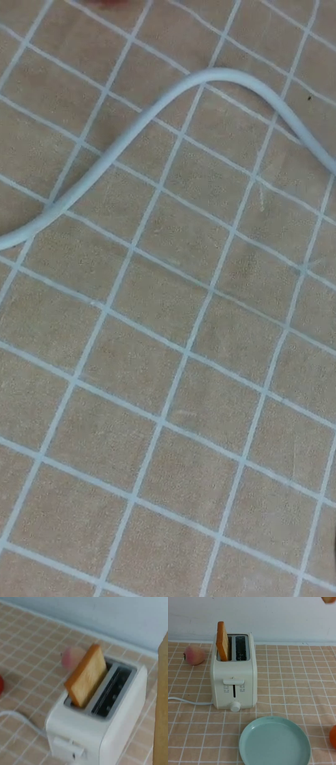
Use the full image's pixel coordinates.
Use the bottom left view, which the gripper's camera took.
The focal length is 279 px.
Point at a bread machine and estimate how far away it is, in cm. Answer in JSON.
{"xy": [97, 724], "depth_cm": 46.8}
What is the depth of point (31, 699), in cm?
71.4
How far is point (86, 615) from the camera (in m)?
0.856
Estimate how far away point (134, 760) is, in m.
0.598
